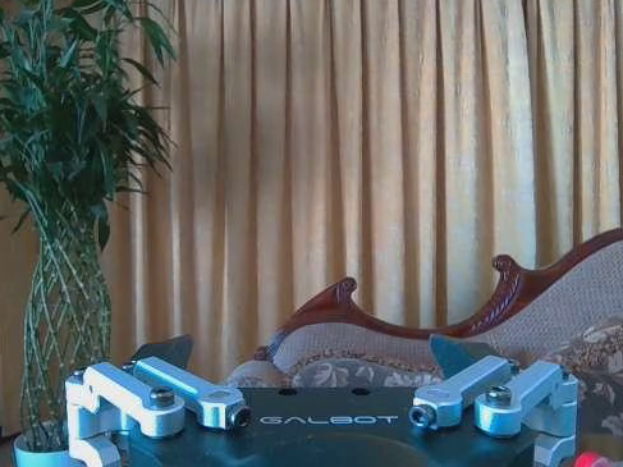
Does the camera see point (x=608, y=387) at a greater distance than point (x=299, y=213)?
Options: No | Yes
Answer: No
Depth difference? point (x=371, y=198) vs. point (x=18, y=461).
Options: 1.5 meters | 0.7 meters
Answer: 0.7 meters
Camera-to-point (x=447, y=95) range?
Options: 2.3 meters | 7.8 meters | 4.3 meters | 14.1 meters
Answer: 2.3 meters
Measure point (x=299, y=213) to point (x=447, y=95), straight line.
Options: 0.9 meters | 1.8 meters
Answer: 0.9 meters
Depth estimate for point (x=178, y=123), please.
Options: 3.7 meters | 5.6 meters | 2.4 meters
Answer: 2.4 meters
